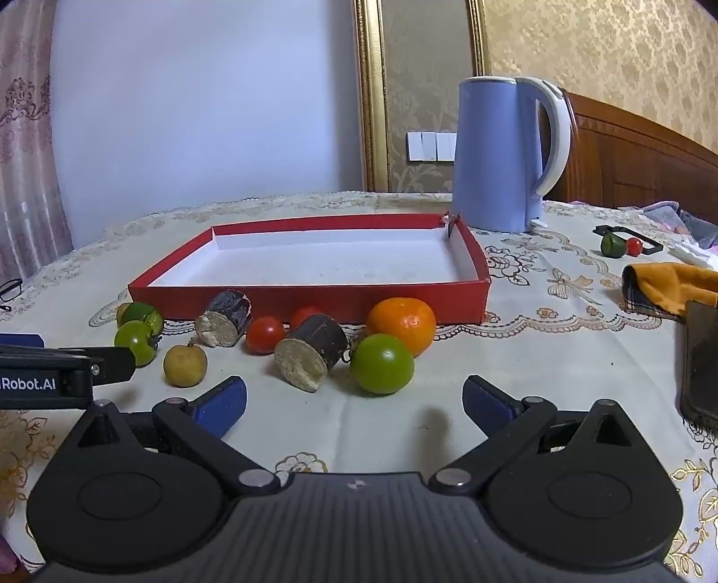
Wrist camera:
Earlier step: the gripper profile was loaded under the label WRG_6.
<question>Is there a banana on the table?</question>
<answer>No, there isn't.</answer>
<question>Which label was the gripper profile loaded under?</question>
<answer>The gripper profile was loaded under the label WRG_6.</answer>
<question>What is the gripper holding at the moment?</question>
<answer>The gripper is open and isn't holding anything.</answer>
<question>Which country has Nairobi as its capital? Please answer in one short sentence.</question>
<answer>Nairobi is the capital of Kenya.</answer>
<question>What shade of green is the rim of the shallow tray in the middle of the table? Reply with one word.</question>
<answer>Red</answer>
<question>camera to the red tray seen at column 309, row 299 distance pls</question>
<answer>9 in</answer>
